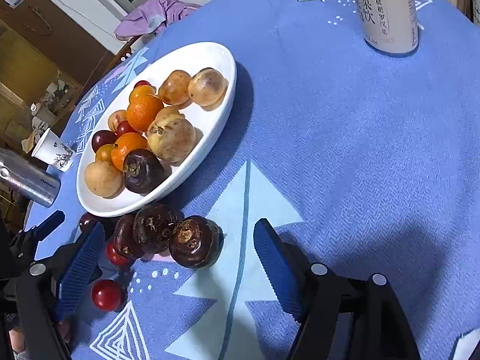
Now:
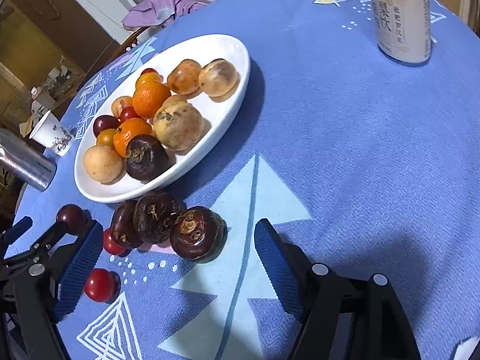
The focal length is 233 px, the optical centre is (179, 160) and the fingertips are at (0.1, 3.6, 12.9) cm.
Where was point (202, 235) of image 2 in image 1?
[198, 243]
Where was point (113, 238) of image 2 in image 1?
[117, 250]
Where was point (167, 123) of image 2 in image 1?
[160, 137]
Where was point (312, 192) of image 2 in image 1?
[302, 195]
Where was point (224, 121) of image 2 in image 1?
[215, 130]
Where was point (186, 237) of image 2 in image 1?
[183, 246]
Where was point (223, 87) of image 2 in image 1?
[212, 97]
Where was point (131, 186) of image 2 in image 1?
[130, 200]
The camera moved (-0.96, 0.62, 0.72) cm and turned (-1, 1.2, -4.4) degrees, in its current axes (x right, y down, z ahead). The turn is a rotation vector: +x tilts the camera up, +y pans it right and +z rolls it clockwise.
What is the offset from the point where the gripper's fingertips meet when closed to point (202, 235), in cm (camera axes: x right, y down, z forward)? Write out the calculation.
Match in image 1: (198, 243)
Lens distortion: small
Without the rotation = (198, 243) rotated by (1, -1.2, 4.4) degrees = (187, 239)
Disparity in x = 187 - 202 = -15 px
Pixels from centre = 187 - 179 = 8 px
Depth = (focal length * move right - pixels from centre * move ahead) / disparity = (233 * (-0.96) - 8 * 0.72) / (-15) = (-223.68 - 5.76) / (-15) = -229.44 / (-15) = 15.3 cm
Right of the camera ~ 1.5 cm
Down from the camera ~ 5.1 cm
Offset = (right, down, depth) - fingertips = (1.5, 5.1, 15.3) - (0.1, 3.6, 12.9) = (1.4, 1.5, 2.4) cm
If I closed now, would that point be between the fingertips? no
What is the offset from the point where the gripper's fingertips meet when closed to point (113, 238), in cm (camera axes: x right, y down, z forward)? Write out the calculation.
Match in image 1: (117, 250)
Lens distortion: small
Without the rotation = (117, 250) rotated by (1, -1.2, 4.4) degrees = (106, 241)
Disparity in x = 106 - 113 = -7 px, too small to triangulate
Estimated depth ~ 17.9 cm
Right of the camera ~ -5.4 cm
Down from the camera ~ 6.3 cm
Offset = (right, down, depth) - fingertips = (-5.4, 6.3, 17.9) - (0.1, 3.6, 12.9) = (-5.5, 2.7, 5.0) cm
If I closed now, would that point be between the fingertips? no
